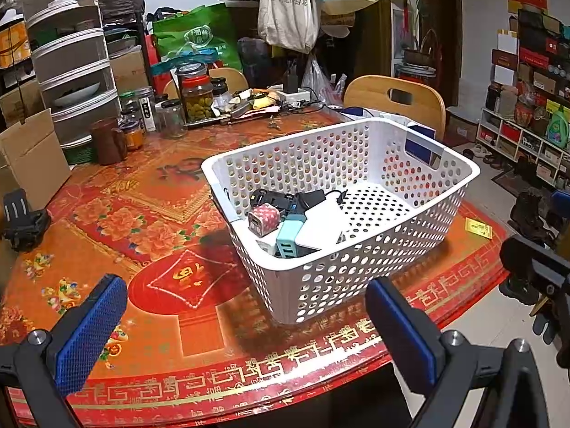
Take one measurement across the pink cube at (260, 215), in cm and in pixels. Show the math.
Physical size ≈ 4.2 cm
Edge pixels: (256, 206), (270, 232)
Size in the image = √((270 − 256)² + (232 − 206)²) = 30 px
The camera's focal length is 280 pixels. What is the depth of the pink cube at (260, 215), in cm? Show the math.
Depth = focal length × physical size ÷ size in the image = 280 × 4.2 ÷ 30 = 39.2 cm
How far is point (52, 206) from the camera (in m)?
0.614
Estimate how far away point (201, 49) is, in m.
1.305
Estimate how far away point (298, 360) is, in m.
0.273
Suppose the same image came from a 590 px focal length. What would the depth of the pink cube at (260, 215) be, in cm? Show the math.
Depth = focal length × physical size ÷ size in the image = 590 × 4.2 ÷ 30 = 82.6 cm
